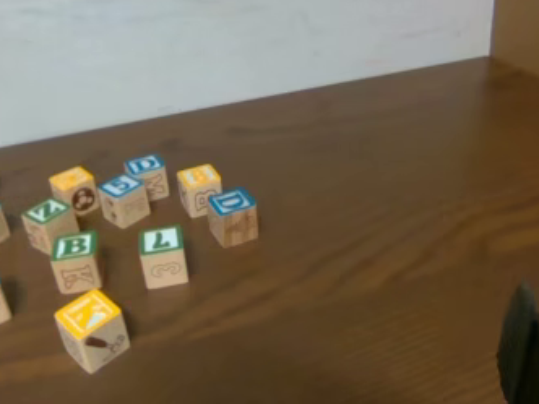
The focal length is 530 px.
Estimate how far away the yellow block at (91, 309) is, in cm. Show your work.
Actual size ≈ 2.8 cm
Opposite edges: (65, 327), (107, 300)
Size in pixels = √((107 − 65)² + (327 − 300)²) = 50 px
Distance = focal length × actual size / size in pixels = 530 × 2.8 / 50 = 29.7 cm
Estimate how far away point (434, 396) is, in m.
0.275
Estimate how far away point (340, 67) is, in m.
0.675
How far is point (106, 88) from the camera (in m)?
0.597
